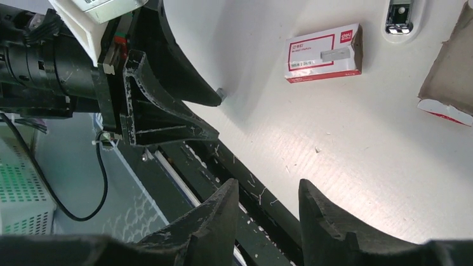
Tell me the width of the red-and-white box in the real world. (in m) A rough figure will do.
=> 0.04 m.
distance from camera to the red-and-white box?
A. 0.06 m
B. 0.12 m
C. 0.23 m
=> C
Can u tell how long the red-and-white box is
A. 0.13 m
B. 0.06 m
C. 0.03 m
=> B
